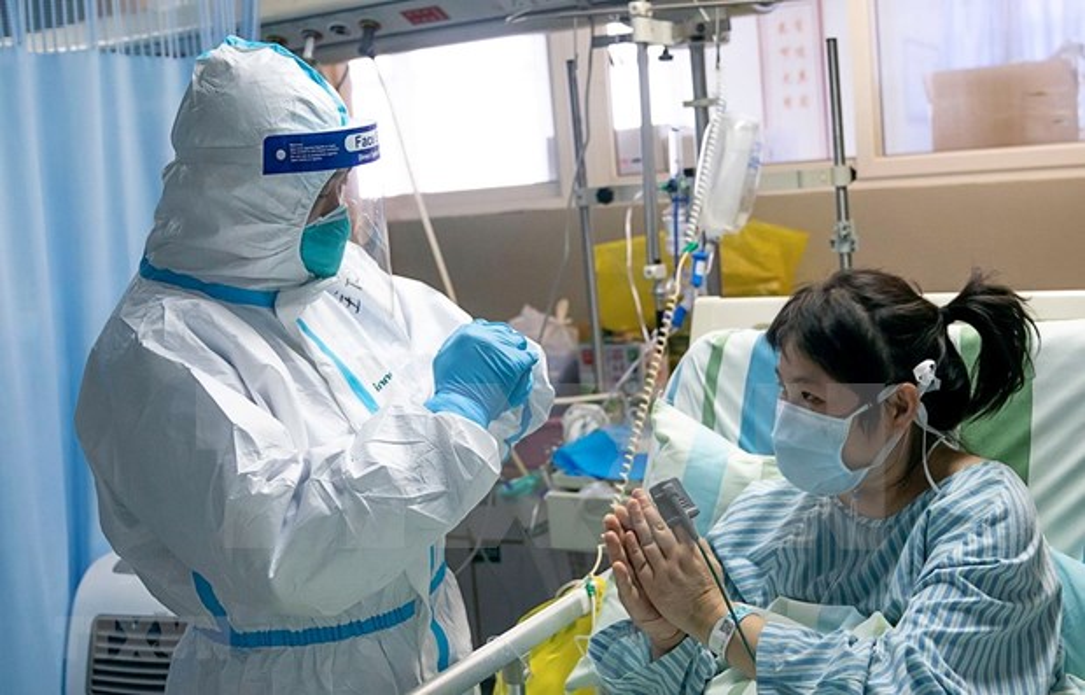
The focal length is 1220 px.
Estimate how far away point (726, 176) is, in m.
2.418
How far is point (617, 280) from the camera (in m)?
2.969
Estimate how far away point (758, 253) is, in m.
2.689
